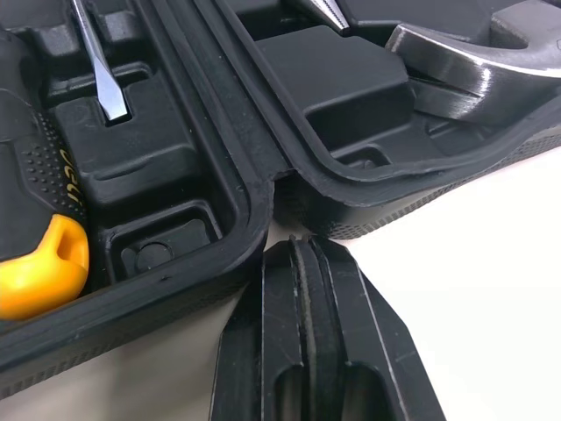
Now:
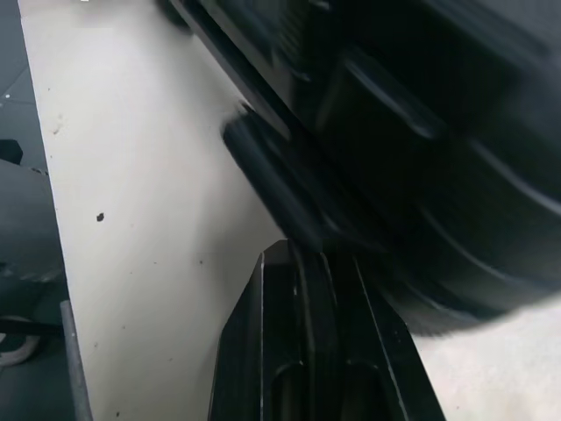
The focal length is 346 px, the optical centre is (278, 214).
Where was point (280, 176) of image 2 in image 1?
moved
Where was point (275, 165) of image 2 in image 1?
moved
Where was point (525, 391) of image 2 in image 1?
out of view
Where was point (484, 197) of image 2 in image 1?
out of view
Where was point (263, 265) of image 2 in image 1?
on the gripper
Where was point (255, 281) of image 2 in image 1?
on the gripper
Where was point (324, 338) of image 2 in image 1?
on the gripper
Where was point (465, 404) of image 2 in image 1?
out of view
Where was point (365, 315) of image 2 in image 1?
on the gripper
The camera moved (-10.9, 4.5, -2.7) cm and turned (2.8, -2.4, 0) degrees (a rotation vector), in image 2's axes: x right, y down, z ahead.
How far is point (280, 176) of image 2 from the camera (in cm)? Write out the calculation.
Same point in image 1: it moved, so can't triangulate
Estimated depth ≈ 6.7 cm
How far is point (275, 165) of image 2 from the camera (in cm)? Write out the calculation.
Same point in image 1: it moved, so can't triangulate
Estimated depth ≈ 6.8 cm
